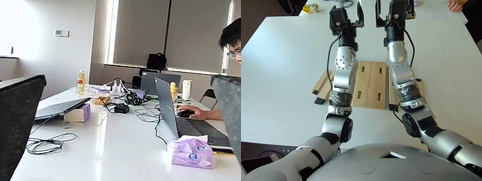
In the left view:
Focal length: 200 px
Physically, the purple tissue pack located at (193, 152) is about 126 mm in length.
